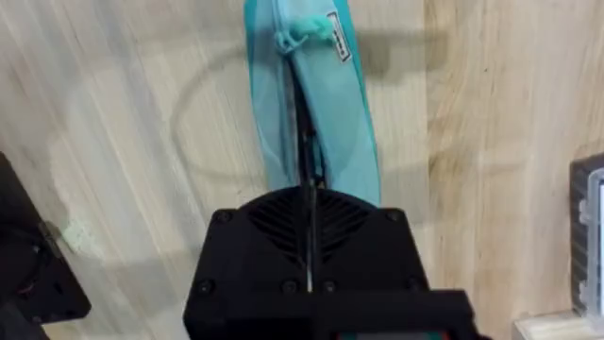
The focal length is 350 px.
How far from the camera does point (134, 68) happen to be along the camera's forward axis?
285 millimetres

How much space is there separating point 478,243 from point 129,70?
0.37m

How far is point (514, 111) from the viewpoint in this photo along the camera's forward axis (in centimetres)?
30.5

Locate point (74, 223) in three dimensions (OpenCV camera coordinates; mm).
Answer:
(-233, 59, 346)

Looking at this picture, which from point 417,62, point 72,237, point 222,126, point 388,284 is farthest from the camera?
point 72,237

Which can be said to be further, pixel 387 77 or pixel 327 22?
pixel 387 77

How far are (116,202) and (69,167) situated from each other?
0.170ft

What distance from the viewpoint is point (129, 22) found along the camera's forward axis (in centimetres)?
27.1

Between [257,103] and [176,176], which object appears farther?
[176,176]

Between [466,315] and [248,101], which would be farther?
[248,101]

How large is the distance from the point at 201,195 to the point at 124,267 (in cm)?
12.9

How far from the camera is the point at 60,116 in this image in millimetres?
301

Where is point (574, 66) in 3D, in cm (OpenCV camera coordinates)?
(22.6, -8.3, 29.0)

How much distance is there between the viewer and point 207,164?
32.2 cm

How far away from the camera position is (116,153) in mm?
316

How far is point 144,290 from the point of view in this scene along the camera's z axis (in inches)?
15.06

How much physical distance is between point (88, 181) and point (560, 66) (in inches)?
17.06

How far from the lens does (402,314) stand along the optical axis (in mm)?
100

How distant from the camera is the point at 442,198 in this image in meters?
0.34

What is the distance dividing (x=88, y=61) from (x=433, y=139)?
303mm

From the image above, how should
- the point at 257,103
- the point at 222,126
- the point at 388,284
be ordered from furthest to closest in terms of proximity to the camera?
the point at 222,126
the point at 257,103
the point at 388,284

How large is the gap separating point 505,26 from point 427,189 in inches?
6.01

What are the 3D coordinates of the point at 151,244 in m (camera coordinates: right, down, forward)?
(-0.160, 0.082, 0.358)
